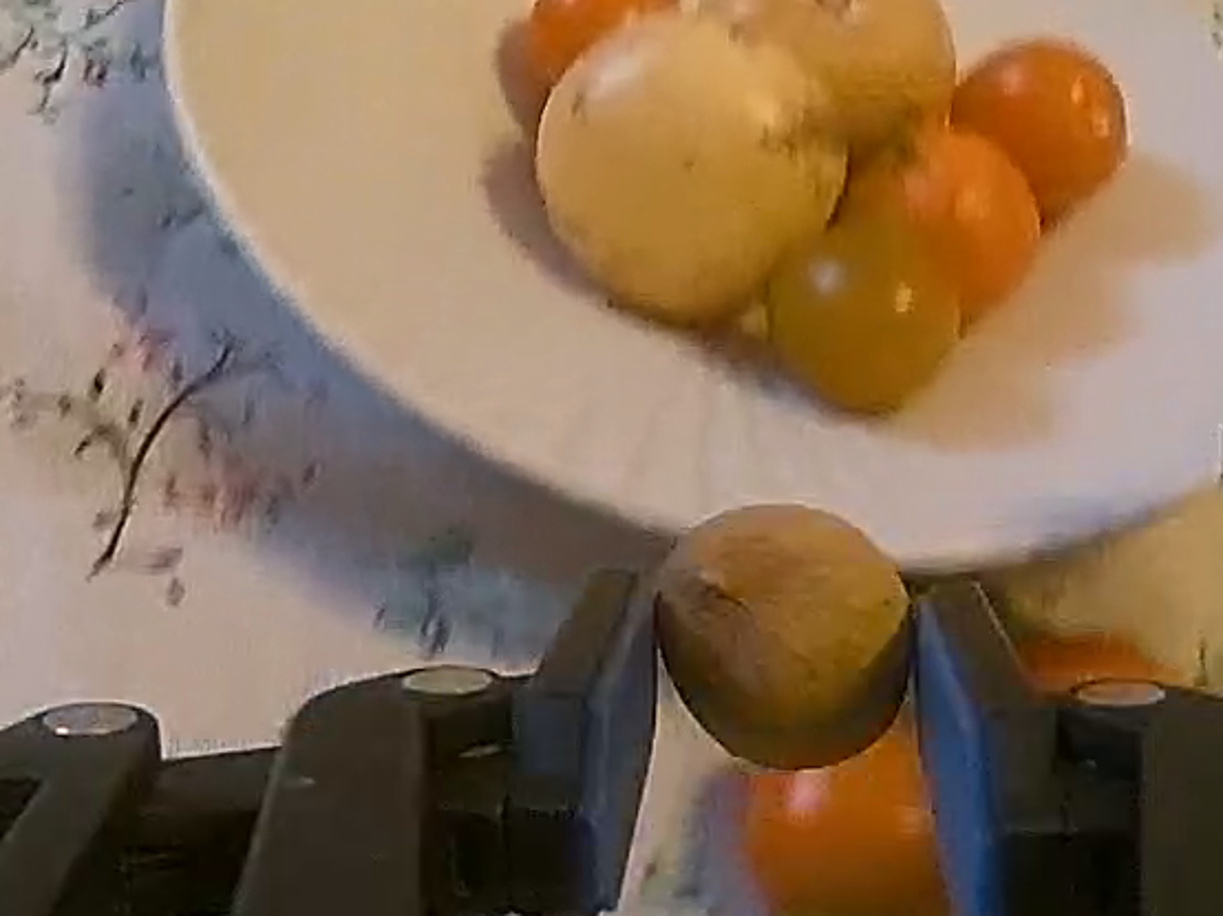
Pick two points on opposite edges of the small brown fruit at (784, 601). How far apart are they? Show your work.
Physical size ≈ 2.5 cm
Endpoints: (784, 506), (784, 771)
Size in pixels = 771 − 506 = 265 px
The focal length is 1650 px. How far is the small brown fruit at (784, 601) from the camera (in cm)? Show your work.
Depth = focal length × physical size / size in pixels = 1650 × 2.5 / 265 = 15.6 cm
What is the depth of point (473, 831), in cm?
10.0
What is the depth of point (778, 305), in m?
0.260
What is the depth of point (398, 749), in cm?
9.4
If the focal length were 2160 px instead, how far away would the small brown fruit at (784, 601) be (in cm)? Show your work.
Depth = focal length × physical size / size in pixels = 2160 × 2.5 / 265 = 20.4 cm
